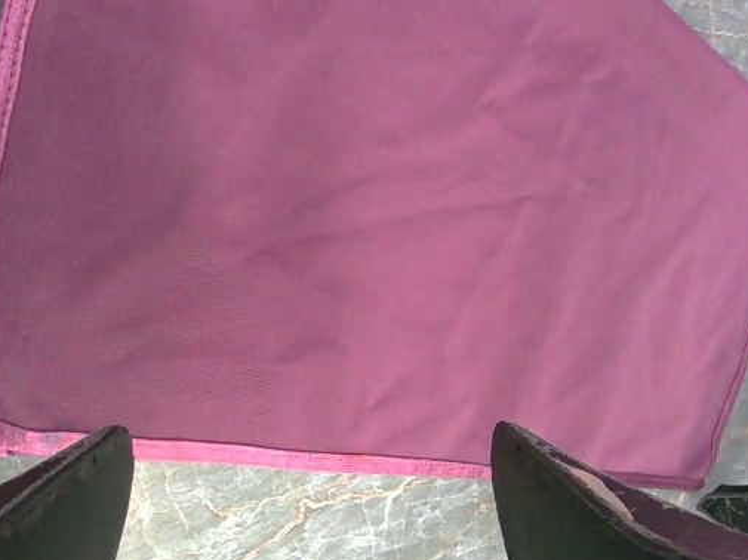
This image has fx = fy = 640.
Operator: fingers to the cloth near (365, 225) how far
A. 219mm
B. 123mm
Robot: B
